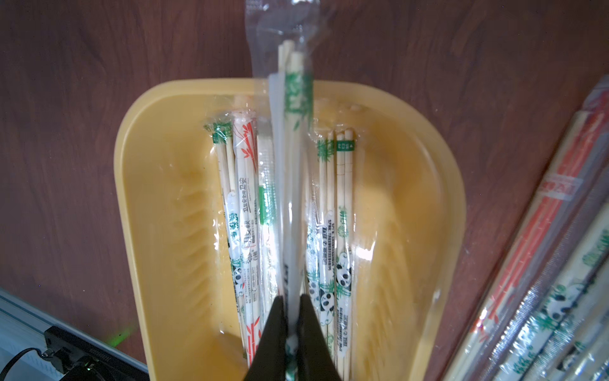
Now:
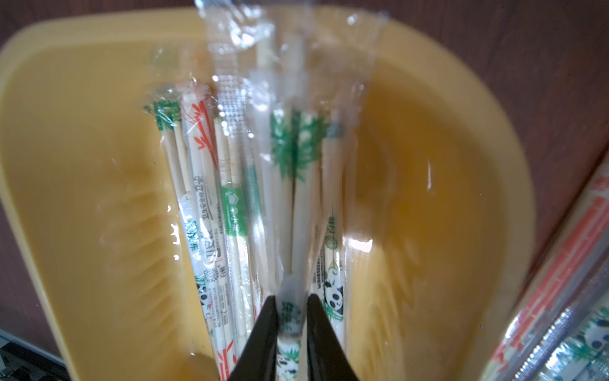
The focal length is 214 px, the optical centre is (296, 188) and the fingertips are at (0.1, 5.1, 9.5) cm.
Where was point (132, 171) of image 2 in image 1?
[186, 174]
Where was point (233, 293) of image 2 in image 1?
[262, 274]
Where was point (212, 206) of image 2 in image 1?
[251, 201]
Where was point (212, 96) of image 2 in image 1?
[257, 119]
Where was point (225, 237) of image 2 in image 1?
[259, 227]
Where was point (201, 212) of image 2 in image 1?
[242, 206]
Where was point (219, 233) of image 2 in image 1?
[254, 223]
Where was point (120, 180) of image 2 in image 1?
[176, 181]
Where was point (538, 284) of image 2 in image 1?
[506, 265]
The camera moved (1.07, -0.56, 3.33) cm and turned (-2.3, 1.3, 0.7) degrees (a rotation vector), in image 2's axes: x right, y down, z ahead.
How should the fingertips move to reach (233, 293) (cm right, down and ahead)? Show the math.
In image 1: (262, 274)
Lens distortion: small
With the camera's turn undone = (262, 274) rotated by (2.3, -1.3, -0.7) degrees = (259, 265)
Parallax in y = 265 − 293 = -28 px
Pixels from centre = 265 − 188 = 77 px
Depth = (focal length × move down − pixels from centre × move ahead) ÷ parallax = (214 × (-0.56) − 77 × 3.33) ÷ (-28) = (-119.84 − 256.41) ÷ (-28) = -376.25 ÷ (-28) = 13.4 cm
Right of the camera ≈ -4.0 cm
Down from the camera ≈ 6.2 cm
From the fingertips = (right, down, depth) − fingertips = (-4.0, 6.2, 13.4) − (0.1, 5.1, 9.5) = (-4.1, 1.1, 3.9) cm
Is that point where the fingertips would close? no
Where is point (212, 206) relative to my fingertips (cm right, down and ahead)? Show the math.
In image 1: (251, 201)
Lens distortion: small
With the camera's turn undone = (251, 201) rotated by (2.3, -1.3, -0.7) degrees = (246, 193)
Parallax in x = 246 − 212 = 34 px
Pixels from centre = 246 − 296 = -50 px
Depth = (focal length × move right − pixels from centre × move ahead) ÷ parallax = (214 × 1.07 − (-50) × 3.33) ÷ 34 = (228.98 − (-166.5)) ÷ 34 = 395.48 ÷ 34 = 11.6 cm
Right of the camera = (x − centre x) × depth ÷ focal length = (212 − 296) × 11.6 ÷ 214 = -4.6 cm
Down from the camera = (y − centre y) × depth ÷ focal length = (206 − 188) × 11.6 ÷ 214 = 1.0 cm
From the fingertips = (right, down, depth) − fingertips = (-4.6, 1.0, 11.6) − (0.1, 5.1, 9.5) = (-4.7, -4.1, 2.1) cm
Is that point where the fingertips would close? no
